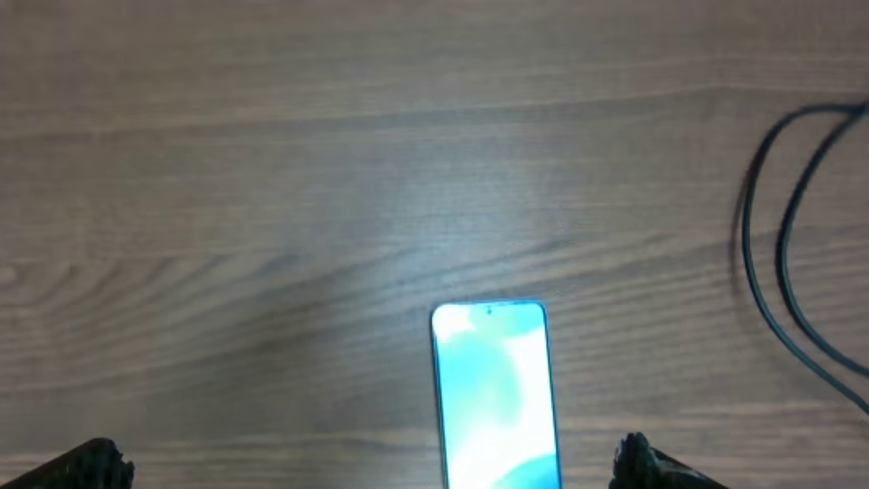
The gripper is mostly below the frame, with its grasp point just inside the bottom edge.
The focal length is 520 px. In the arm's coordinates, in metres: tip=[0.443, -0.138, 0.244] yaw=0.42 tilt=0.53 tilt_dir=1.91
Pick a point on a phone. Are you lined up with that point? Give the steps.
Phone: pixel (490, 334)
Spot straight below the gripper: (356, 364)
Gap right in the image ≈ 0.087 m
Gap up in the image ≈ 0.021 m
Image right, in the arm's axes = (cos(yaw), sin(yaw)) = (cos(0.42), sin(0.42)) = (0.913, 0.408)
Image up, in the arm's axes = (-sin(yaw), cos(yaw)) = (-0.408, 0.913)
Move = gap right × image right + gap up × image up = 0.087 × (0.913, 0.408) + 0.021 × (-0.408, 0.913) = (0.071, 0.055) m
Target = tip + move = (0.443, -0.138) + (0.071, 0.055) = (0.514, -0.083) m
Length of the move = √(0.071² + 0.055²) = 0.090 m
Lined up (within 0.02 m)? 0.090 ≥ 0.02, so no
